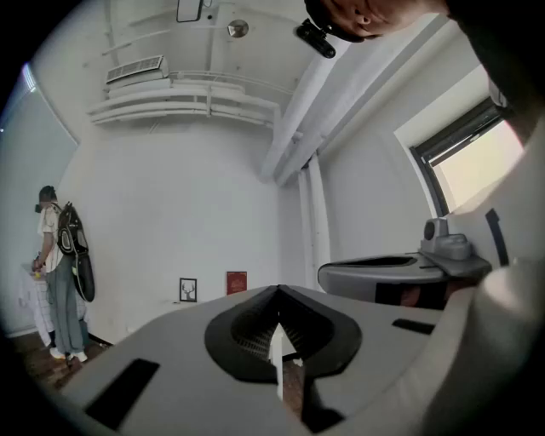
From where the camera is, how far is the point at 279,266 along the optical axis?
122.6cm

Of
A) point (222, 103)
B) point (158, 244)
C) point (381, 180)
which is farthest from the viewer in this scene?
point (222, 103)

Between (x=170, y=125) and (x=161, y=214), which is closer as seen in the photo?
(x=161, y=214)

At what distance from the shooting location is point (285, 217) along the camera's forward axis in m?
1.400

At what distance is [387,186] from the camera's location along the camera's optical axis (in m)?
0.606

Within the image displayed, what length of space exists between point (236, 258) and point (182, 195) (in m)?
0.824

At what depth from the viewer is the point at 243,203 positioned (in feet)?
4.260

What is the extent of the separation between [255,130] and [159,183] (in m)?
1.457

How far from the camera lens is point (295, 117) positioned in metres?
0.689

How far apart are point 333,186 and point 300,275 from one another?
0.930m

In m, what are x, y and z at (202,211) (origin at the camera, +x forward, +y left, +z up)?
(1.145, 0.682, 0.075)

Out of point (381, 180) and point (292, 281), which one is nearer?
point (381, 180)

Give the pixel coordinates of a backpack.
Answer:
[71, 237]

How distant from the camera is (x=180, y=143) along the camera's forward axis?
1.265 m

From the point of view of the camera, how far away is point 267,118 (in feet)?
4.381

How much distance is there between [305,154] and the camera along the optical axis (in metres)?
0.976

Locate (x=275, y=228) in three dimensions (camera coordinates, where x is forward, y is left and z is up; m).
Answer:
(1.326, -0.022, -0.096)

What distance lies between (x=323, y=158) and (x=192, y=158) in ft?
4.696
